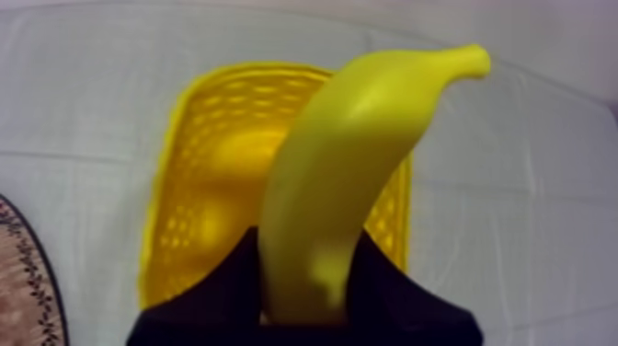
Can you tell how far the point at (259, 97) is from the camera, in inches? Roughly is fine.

12 in.

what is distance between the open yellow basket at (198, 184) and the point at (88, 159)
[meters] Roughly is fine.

0.12 m.

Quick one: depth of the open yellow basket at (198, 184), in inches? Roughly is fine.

12 in.

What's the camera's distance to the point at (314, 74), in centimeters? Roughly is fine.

27 cm.

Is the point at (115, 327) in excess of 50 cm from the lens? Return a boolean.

False

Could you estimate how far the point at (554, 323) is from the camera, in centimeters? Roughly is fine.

38 cm.

